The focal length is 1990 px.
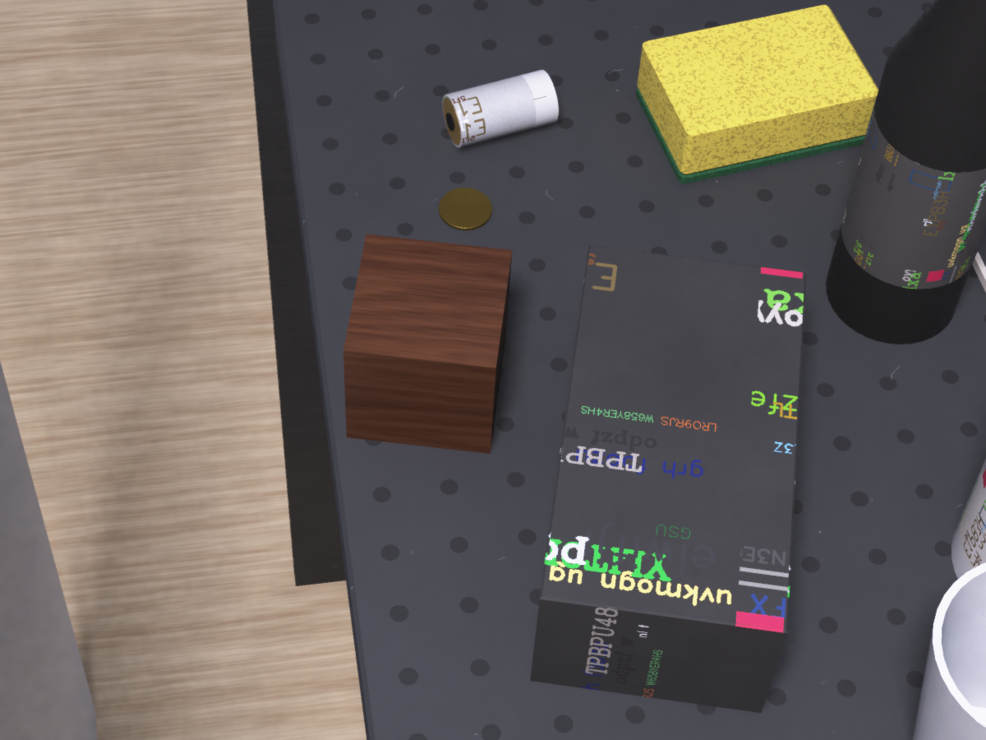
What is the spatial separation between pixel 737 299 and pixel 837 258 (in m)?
0.088

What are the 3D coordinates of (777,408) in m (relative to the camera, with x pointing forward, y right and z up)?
(0.787, 0.113, -0.015)

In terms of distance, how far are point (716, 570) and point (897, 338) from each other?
197 millimetres

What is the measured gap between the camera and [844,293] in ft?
2.913

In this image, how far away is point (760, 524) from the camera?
755 millimetres

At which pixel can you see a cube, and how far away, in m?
(426, 343), 0.805 m

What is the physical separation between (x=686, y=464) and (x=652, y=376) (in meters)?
0.043

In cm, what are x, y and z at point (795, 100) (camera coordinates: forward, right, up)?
(92.9, 14.2, 12.6)

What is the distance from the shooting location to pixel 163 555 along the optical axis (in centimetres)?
170.7

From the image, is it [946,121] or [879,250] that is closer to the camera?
[946,121]

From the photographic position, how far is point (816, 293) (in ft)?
2.980

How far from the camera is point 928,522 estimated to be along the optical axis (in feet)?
2.747

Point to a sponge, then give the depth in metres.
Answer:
(754, 93), 0.931 metres

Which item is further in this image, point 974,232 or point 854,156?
point 854,156

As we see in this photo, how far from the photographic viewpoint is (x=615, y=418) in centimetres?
78.1

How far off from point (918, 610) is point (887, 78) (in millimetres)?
216

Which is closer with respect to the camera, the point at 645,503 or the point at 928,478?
the point at 645,503

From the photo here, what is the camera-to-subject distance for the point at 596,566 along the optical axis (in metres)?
0.741

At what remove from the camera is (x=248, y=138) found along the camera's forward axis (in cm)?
199.6
